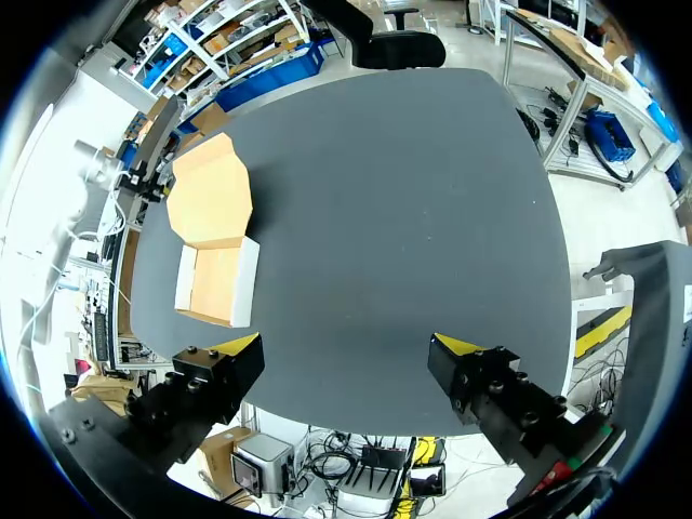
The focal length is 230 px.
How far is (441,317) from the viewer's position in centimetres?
25.6

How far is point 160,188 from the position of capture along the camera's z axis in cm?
50.6

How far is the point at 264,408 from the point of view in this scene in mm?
299

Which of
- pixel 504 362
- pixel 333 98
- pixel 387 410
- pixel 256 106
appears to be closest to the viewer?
pixel 504 362

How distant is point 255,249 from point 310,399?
25.4 cm

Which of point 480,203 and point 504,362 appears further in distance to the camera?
point 480,203

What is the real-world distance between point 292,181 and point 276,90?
2.24 metres

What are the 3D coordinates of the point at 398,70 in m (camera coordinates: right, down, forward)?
(0.116, -0.440, 0.383)

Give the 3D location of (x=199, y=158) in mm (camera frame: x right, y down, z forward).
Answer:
(-272, -185, 319)

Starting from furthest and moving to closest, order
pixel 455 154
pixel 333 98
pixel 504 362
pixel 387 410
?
1. pixel 333 98
2. pixel 455 154
3. pixel 387 410
4. pixel 504 362

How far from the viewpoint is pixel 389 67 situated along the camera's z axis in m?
0.90

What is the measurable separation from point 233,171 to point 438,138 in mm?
334

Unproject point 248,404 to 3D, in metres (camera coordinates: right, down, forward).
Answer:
(-0.617, 0.890, 1.092)

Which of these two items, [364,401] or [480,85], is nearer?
[364,401]

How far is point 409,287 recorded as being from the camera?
0.911 ft

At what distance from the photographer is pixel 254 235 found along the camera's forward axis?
380mm

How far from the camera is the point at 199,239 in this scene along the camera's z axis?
0.38 m

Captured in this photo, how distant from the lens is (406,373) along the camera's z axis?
0.830 feet

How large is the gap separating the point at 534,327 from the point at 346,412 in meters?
0.28

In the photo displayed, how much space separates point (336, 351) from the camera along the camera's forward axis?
0.29 metres

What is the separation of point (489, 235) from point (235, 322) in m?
0.39

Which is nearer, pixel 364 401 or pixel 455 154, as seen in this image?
pixel 364 401

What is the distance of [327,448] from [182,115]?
3694mm
